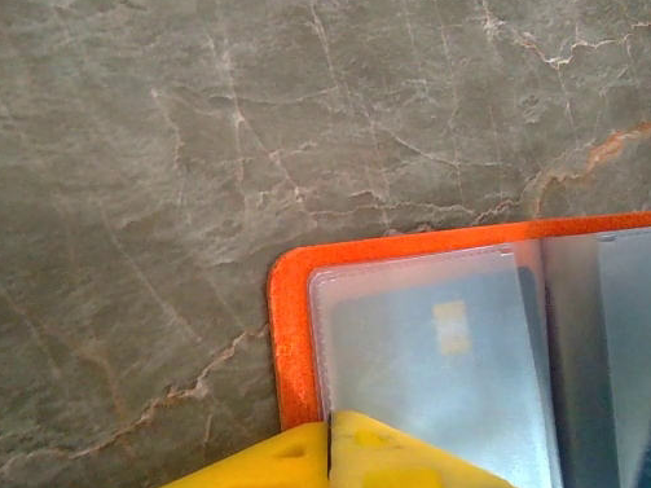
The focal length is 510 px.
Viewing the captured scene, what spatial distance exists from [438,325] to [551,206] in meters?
0.054

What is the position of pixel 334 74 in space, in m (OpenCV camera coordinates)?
(0.002, -0.034, 0.103)

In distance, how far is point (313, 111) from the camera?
100 mm

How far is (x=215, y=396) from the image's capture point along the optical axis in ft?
0.286

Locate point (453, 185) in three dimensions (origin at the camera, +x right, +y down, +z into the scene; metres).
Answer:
(0.030, -0.013, 0.118)

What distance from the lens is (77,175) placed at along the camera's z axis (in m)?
0.078

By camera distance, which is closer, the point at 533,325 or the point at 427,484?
the point at 427,484

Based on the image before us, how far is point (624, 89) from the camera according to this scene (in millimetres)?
157

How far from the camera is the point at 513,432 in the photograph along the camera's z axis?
0.373 feet

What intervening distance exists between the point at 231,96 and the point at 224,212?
2.1 centimetres

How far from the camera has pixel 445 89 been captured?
0.387 ft

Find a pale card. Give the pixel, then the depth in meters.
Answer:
[447, 355], 0.107 meters

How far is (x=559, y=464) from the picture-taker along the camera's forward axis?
0.119 meters

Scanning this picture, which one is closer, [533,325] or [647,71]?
[533,325]

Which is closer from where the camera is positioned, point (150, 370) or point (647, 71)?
point (150, 370)

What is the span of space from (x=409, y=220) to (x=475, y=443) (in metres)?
0.050

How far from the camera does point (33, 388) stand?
7.4 cm

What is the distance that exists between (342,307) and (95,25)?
0.208 ft
